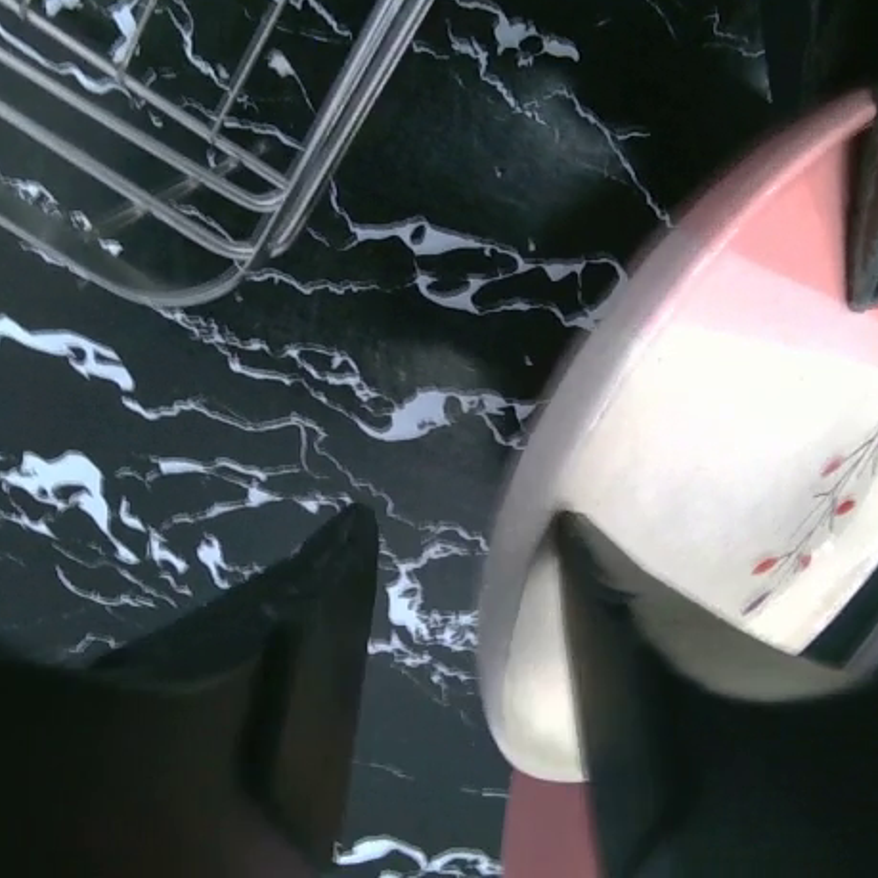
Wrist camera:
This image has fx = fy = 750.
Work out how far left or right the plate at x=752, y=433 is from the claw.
Right 2.8 inches.
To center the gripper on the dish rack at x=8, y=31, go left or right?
Left.
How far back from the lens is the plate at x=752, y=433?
7.5 inches.
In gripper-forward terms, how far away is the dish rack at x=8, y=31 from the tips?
6.2 inches.
